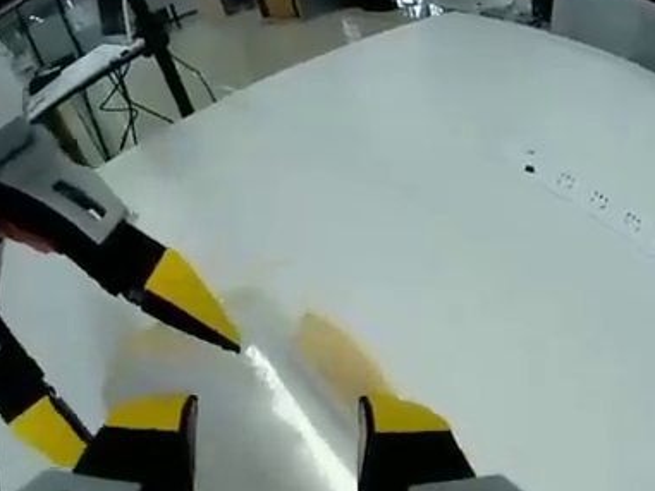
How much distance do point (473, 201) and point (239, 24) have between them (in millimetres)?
5509

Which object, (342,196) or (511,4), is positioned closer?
(342,196)

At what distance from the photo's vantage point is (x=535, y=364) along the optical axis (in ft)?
0.677

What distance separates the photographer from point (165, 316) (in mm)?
141

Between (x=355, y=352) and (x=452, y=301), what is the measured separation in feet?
0.264

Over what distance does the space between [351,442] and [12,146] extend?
23.7cm

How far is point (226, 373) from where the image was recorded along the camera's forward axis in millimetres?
240

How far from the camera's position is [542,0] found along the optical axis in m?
2.580

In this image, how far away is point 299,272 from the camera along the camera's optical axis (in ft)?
0.971

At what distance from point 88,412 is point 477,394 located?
0.285 metres

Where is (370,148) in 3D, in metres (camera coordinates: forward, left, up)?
(0.406, -0.051, 0.110)

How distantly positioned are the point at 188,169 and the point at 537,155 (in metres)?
0.433

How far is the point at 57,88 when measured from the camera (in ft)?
1.672

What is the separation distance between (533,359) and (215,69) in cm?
363.2

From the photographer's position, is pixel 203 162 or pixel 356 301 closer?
pixel 356 301

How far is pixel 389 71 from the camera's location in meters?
0.568

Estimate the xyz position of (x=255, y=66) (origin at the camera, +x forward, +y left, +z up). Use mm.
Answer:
(2948, 616, 1628)

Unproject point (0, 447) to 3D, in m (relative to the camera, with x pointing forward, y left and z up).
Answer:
(0.189, 0.284, -0.197)

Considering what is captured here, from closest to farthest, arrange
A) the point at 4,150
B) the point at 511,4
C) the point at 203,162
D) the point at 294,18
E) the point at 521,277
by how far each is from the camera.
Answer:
the point at 4,150 → the point at 521,277 → the point at 203,162 → the point at 511,4 → the point at 294,18

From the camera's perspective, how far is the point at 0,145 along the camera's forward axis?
3.81 inches

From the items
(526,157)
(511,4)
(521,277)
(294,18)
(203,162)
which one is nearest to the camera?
(521,277)

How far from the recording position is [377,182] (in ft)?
1.184

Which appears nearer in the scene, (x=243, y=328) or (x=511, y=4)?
(x=243, y=328)
